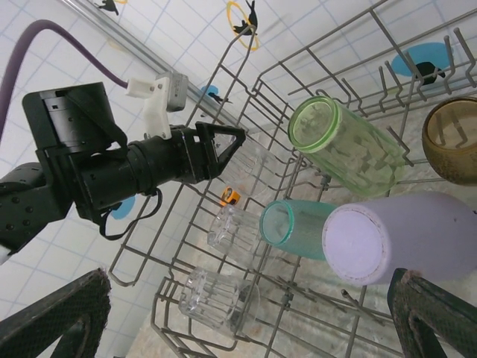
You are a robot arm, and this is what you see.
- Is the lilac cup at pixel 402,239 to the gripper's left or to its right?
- Right
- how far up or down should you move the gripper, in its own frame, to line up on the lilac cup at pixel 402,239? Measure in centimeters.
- Down by 5.6 cm
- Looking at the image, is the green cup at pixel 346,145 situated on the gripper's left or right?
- Right
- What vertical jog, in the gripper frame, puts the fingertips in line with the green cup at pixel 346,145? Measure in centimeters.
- Down by 2.6 cm
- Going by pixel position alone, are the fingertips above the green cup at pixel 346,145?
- No
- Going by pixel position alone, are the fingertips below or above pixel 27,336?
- Above
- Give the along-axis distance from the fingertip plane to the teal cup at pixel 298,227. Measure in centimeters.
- 20.0 cm
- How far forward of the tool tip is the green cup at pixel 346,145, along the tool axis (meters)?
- 0.211 m
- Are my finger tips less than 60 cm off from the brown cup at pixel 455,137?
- Yes
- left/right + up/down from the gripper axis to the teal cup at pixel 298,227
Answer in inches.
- Right by 2.3 in; down by 4.7 in
